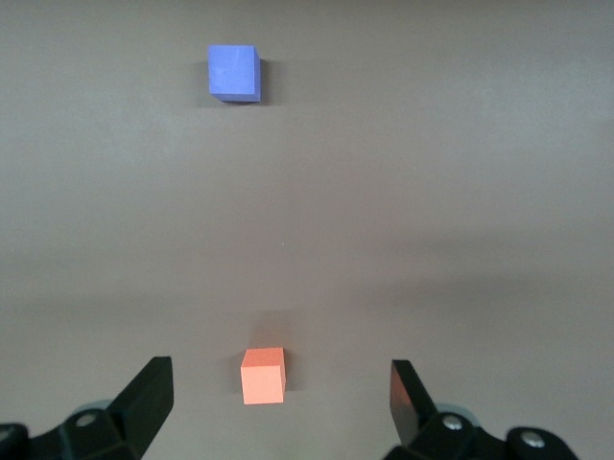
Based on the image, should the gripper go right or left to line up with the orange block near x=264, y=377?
left

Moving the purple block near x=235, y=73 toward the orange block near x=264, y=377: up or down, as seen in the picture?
down

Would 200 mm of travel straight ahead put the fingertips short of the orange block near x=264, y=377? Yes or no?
yes

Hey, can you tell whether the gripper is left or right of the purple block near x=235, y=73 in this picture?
right

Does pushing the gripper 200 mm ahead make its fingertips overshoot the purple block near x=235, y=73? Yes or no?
no

